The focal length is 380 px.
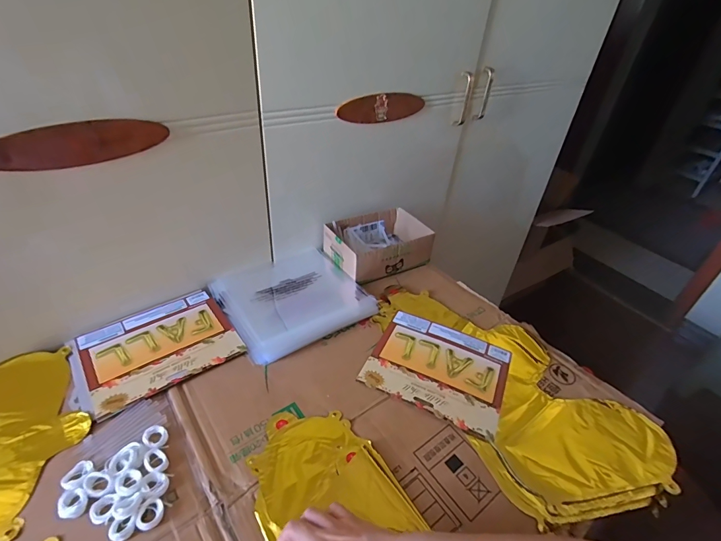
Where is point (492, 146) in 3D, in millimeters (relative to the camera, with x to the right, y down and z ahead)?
(405, -381, 1168)

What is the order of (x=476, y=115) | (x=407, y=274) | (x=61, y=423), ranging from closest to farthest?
(x=61, y=423) < (x=407, y=274) < (x=476, y=115)

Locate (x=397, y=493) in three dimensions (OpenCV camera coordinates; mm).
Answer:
(41, 249, 423)

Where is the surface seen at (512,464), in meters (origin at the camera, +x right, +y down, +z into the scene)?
(0.185, 0.236, 0.463)

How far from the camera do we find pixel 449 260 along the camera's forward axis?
1.354m

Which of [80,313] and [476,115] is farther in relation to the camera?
[476,115]

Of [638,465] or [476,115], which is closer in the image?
[638,465]

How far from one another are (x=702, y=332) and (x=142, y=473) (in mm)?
2836

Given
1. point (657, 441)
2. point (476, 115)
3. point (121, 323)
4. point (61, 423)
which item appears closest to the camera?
point (61, 423)

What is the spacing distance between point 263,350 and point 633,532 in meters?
0.704

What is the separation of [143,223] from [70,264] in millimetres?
122

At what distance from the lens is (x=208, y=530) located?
1.252 feet

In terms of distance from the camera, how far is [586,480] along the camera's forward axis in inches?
18.16

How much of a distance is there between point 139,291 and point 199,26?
1.497 ft

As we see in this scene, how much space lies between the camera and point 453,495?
0.432 meters

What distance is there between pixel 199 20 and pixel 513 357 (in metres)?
0.748

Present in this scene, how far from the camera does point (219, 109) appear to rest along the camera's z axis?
2.283ft

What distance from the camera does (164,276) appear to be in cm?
67.7

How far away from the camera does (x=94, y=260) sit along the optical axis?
1.967ft

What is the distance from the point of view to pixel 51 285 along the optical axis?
0.554 metres

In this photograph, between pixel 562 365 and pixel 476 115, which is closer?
pixel 562 365

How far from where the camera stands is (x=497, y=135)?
113.3cm

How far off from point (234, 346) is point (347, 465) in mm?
243
